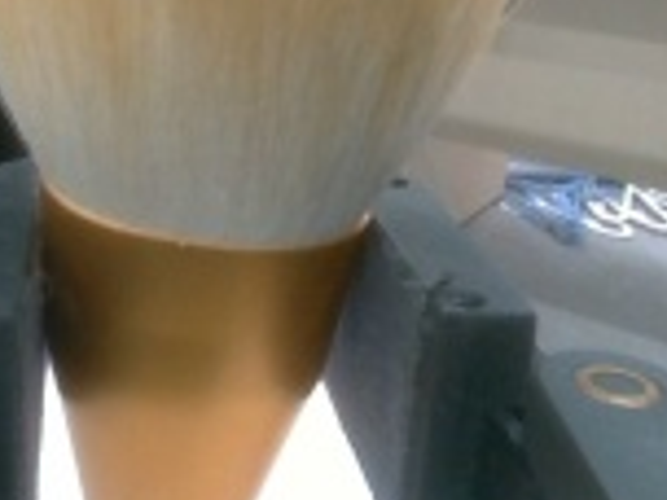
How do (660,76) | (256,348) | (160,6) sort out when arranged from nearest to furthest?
1. (160,6)
2. (256,348)
3. (660,76)

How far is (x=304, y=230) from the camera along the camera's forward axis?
0.083m

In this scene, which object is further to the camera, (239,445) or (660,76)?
(660,76)

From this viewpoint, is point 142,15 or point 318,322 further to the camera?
point 318,322

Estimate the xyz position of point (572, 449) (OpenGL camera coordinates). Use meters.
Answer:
(0.015, -0.013, -0.070)

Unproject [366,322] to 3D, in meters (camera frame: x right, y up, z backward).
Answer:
(0.002, -0.006, -0.090)

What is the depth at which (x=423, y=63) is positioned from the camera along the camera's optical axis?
7.7 cm

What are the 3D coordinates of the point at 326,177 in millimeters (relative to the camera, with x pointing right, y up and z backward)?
(-1, 6, -80)

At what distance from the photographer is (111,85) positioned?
72 mm

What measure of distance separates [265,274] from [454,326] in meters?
0.016

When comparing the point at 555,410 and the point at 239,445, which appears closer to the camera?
the point at 555,410

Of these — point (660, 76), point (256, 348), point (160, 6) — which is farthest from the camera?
point (660, 76)

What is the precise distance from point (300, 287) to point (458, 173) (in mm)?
2004

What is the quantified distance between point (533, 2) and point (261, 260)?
1612mm

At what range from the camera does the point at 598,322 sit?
1908 mm

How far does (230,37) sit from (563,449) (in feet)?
0.120

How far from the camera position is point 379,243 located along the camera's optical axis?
0.088m

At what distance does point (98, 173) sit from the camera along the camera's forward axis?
7.8 cm

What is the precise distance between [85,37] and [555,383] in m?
0.043

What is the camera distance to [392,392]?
3.29 inches

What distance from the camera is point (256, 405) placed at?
0.302ft

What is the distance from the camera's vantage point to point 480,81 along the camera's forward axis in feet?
5.638
